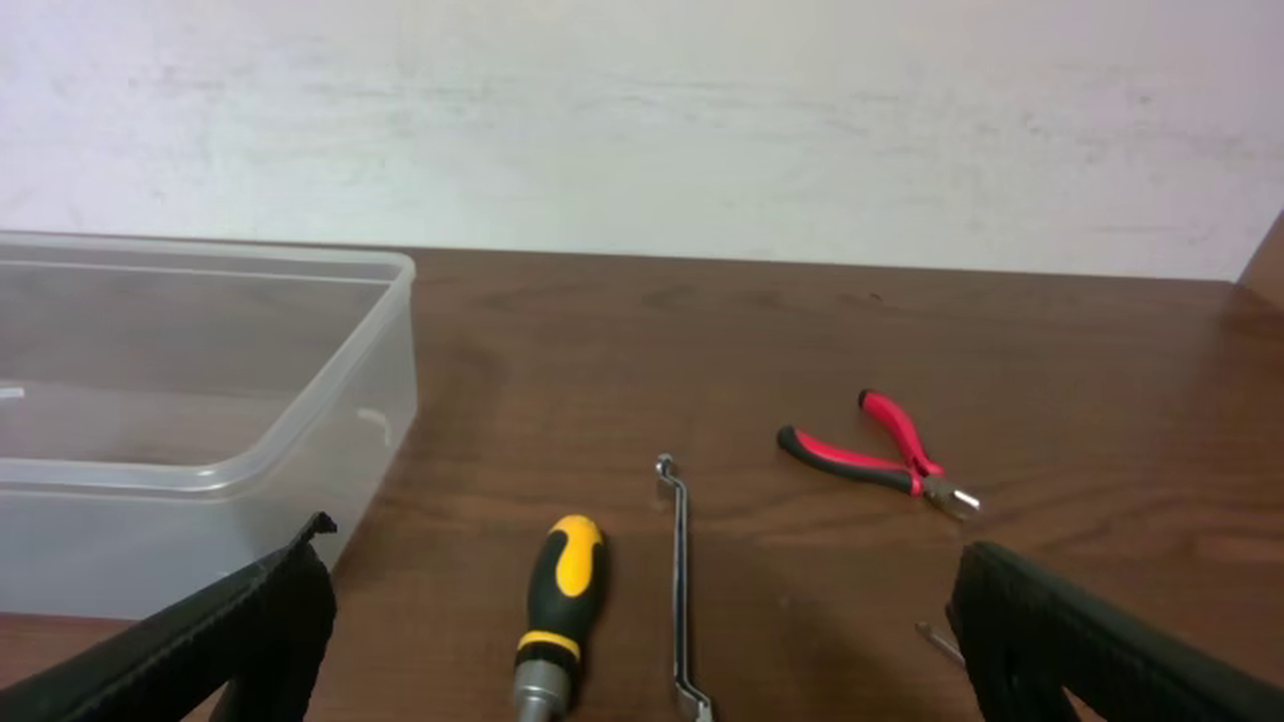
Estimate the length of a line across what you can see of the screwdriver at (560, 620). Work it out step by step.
Physical span ~ 2.5 cm
Edges: (528, 614), (590, 626)
Span in the image = sqrt((590 - 528)**2 + (626 - 614)**2) = 63 px
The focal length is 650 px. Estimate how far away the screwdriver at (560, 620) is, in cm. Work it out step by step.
Distance = focal length * physical span / span in the image = 650 * 2.5 / 63 = 25.8 cm
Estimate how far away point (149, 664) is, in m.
0.063
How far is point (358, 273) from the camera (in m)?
0.338
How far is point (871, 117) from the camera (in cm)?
53.5
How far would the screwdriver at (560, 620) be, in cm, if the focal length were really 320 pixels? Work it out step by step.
Distance = focal length * physical span / span in the image = 320 * 2.5 / 63 = 12.7 cm
